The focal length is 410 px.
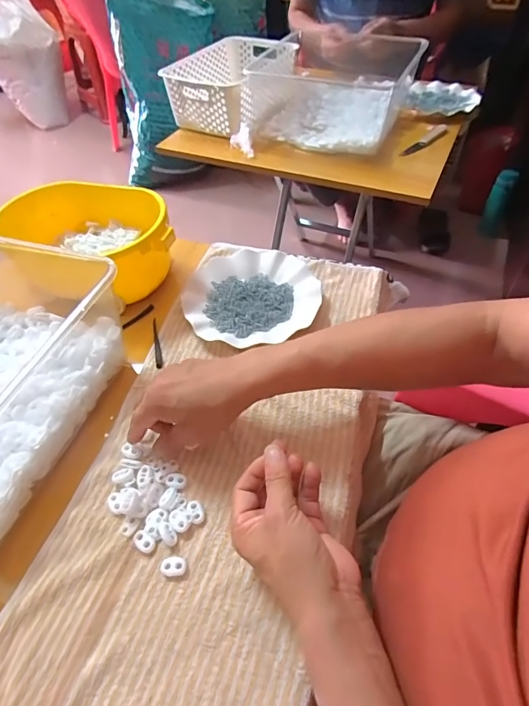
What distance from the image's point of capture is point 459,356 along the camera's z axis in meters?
0.373

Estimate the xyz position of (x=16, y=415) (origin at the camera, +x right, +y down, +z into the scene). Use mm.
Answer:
(-251, 63, 419)

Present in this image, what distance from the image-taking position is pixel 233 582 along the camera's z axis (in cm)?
36.1

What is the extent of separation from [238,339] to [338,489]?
21.7cm

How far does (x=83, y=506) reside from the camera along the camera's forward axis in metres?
0.409

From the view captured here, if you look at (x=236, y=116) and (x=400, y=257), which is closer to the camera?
(x=236, y=116)

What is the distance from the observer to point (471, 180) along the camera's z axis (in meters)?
1.617

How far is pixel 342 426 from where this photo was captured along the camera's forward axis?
45.6 centimetres

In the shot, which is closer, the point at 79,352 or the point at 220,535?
the point at 220,535

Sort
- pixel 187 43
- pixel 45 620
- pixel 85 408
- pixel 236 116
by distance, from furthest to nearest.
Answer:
pixel 187 43
pixel 236 116
pixel 85 408
pixel 45 620

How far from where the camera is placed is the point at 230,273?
614 mm

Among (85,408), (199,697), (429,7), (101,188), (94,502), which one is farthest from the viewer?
(429,7)

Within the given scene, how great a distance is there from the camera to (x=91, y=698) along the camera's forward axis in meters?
0.315

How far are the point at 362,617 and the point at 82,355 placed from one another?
14.62 inches

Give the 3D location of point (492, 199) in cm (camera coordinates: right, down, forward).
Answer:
(81.7, -55.0, 148.6)

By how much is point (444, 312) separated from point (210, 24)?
61.03 inches

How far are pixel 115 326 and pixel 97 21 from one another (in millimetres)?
1689

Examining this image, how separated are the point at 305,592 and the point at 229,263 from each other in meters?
0.451

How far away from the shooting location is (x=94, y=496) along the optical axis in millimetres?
414

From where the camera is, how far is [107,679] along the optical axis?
12.70 inches

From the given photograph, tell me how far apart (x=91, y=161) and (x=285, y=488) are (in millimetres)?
2250

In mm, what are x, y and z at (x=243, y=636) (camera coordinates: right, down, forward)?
(-17, 229, 335)

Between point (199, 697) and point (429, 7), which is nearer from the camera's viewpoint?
point (199, 697)
